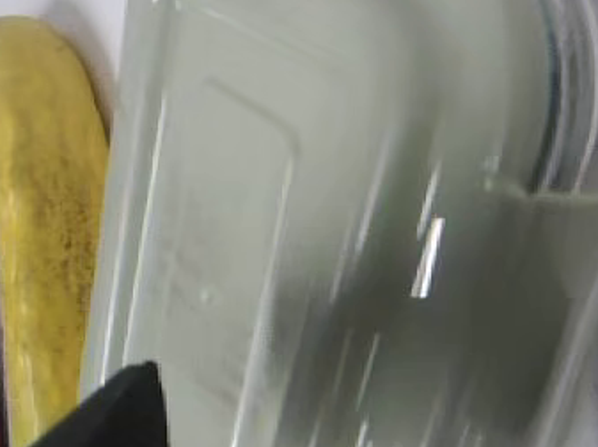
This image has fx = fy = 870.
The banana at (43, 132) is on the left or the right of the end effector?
Left, as far as I can tell.
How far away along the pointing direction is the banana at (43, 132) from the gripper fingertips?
The banana at (43, 132) is 0.172 m ahead.
